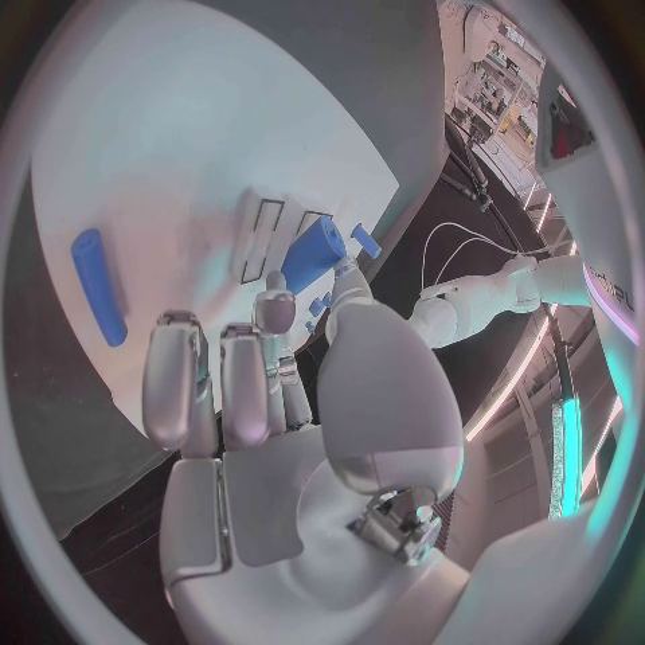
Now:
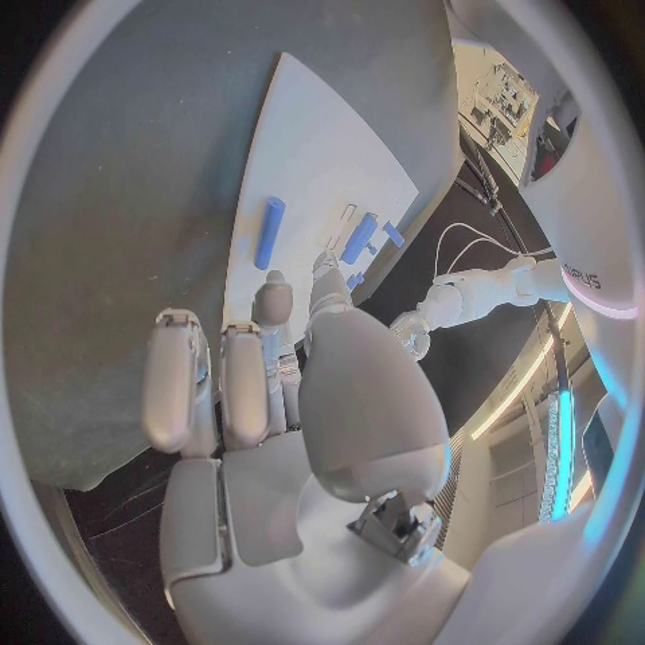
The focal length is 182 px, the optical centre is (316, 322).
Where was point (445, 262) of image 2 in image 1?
[433, 270]
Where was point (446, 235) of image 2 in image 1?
[433, 237]
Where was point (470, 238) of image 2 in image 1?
[462, 239]
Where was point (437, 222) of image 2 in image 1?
[421, 224]
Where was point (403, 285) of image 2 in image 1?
[387, 297]
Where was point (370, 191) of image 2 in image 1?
[317, 181]
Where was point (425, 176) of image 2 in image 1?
[406, 165]
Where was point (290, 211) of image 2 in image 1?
[144, 243]
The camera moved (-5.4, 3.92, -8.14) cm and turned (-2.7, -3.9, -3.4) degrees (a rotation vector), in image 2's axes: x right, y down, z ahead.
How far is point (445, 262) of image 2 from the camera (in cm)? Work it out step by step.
In image 1: (433, 270)
Lens distortion: too large to triangulate
Estimated depth ≈ 64.7 cm
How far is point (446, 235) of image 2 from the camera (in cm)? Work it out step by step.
In image 1: (433, 237)
Lens distortion: too large to triangulate
Estimated depth ≈ 61.5 cm
